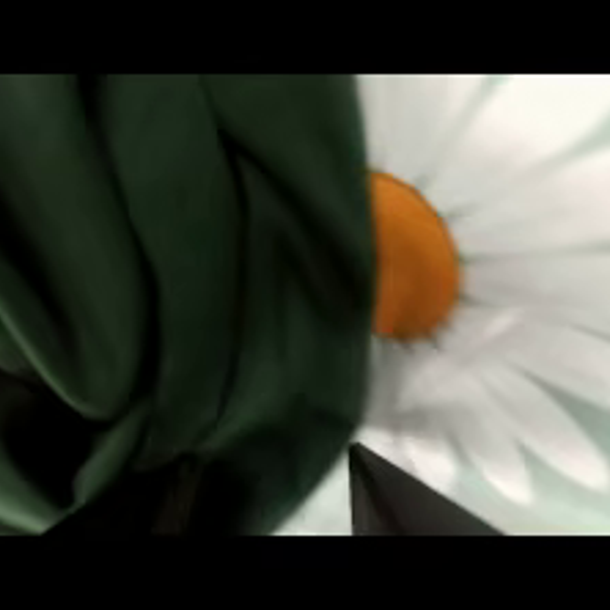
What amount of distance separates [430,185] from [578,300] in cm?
3.5

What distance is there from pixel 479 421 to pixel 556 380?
26mm

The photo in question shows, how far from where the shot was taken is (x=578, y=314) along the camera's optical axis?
123 millimetres

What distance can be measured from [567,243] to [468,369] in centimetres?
4.1

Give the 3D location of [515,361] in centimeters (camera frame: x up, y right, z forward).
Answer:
(-1.2, 4.5, 13.8)

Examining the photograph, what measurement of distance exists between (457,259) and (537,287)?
0.016 m

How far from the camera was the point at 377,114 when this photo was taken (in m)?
0.124

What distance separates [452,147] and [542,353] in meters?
0.046

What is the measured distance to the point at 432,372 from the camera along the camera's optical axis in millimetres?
155

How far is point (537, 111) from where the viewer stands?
0.352 feet

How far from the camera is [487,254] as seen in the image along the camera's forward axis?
0.128 metres

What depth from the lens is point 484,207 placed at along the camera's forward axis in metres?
0.123

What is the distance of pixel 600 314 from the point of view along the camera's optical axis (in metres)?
0.120

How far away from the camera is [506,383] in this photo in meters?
0.143

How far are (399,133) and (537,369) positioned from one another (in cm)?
5.7

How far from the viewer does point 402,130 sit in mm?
123

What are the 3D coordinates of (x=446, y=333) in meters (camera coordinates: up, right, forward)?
(-0.007, 0.032, 0.145)

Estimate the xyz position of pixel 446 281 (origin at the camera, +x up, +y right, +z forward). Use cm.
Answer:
(0.5, 3.0, 13.6)
